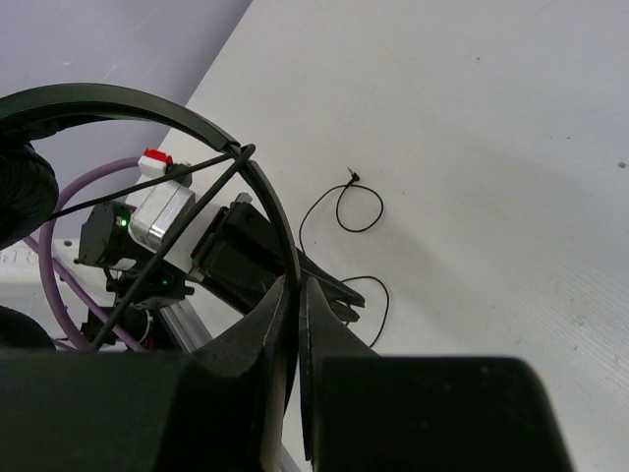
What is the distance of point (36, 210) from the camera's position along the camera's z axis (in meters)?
0.15

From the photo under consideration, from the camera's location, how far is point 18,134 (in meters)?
0.13

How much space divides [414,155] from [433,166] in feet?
0.10

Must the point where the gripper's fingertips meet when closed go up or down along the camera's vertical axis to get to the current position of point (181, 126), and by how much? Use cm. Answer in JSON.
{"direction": "up", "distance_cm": 5.4}

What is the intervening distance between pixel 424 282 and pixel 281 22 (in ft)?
1.80

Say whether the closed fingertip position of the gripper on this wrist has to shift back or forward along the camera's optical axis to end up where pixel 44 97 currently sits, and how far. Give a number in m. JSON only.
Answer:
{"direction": "back", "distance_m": 0.032}

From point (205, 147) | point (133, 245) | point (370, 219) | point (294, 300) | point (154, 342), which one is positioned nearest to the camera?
point (294, 300)

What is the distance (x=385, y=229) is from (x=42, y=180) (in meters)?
0.39

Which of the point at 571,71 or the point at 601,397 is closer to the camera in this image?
the point at 601,397

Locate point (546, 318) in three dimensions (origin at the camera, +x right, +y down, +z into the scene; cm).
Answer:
(22.5, 7.4, 37.0)

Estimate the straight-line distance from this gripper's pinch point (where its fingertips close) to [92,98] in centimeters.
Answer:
9.3

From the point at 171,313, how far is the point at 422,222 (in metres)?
0.45

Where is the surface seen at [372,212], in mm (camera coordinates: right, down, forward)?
(76, -38, 501)

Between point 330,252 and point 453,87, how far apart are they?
0.863 ft

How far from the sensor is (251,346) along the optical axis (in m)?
0.08

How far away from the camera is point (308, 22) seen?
660 millimetres

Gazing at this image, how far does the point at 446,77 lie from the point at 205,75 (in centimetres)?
51.3

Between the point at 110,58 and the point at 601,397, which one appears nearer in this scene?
the point at 601,397

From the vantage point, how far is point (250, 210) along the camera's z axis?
0.30 m

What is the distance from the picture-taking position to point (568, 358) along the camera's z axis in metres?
0.35

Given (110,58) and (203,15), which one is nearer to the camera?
(110,58)

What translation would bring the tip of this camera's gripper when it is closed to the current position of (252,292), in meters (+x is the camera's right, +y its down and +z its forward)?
(-0.042, 0.023, 0.149)

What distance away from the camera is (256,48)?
2.368 feet

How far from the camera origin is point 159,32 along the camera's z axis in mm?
725

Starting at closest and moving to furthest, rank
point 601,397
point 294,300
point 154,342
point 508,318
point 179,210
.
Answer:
1. point 294,300
2. point 179,210
3. point 601,397
4. point 508,318
5. point 154,342

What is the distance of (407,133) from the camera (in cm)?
50.3

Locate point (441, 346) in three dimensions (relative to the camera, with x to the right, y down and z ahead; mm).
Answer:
(138, 113, 416)
